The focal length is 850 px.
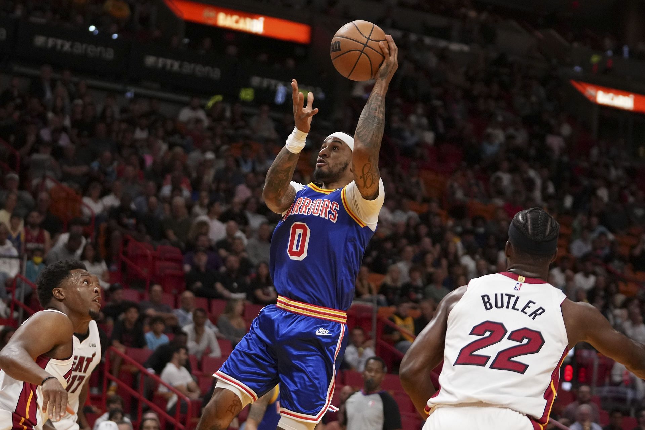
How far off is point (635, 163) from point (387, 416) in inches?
710

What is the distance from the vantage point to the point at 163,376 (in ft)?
32.1

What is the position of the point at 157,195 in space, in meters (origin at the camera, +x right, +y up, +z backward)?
(-2.66, 0.32, -13.77)

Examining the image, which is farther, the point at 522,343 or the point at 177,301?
the point at 177,301

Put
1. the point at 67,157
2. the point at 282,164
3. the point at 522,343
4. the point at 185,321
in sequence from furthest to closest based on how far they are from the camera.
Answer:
the point at 67,157, the point at 185,321, the point at 282,164, the point at 522,343

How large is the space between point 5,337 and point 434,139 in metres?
14.0

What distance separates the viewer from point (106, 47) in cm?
1775

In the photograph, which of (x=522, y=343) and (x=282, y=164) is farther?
(x=282, y=164)

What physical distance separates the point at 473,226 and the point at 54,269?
1252 centimetres

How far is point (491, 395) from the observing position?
3453 mm

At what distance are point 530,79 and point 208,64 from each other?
9860 mm

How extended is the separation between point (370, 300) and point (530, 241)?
9.16 meters

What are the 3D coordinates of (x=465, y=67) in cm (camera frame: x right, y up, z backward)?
(399, 412, -2383)

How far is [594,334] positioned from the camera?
142 inches

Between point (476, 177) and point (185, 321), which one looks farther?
point (476, 177)

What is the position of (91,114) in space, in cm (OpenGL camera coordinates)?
(-404, 176, -1496)

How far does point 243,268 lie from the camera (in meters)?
12.7

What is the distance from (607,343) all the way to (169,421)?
22.8ft

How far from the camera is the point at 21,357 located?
13.7 ft

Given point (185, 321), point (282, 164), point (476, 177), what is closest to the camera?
point (282, 164)

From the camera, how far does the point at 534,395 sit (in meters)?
3.52

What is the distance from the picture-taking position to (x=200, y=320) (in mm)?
10844

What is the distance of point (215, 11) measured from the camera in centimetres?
2084
